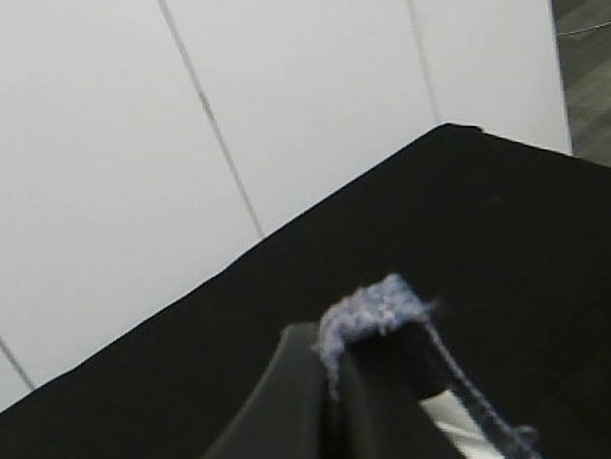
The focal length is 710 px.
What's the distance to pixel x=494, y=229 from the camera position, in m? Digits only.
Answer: 0.993
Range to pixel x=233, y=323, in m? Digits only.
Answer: 1.016
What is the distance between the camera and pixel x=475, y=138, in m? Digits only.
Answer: 1.212
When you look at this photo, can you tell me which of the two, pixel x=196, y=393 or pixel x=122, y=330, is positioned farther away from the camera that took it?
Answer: pixel x=122, y=330
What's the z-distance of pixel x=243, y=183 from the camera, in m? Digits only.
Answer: 1.143
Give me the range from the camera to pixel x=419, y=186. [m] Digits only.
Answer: 1.149
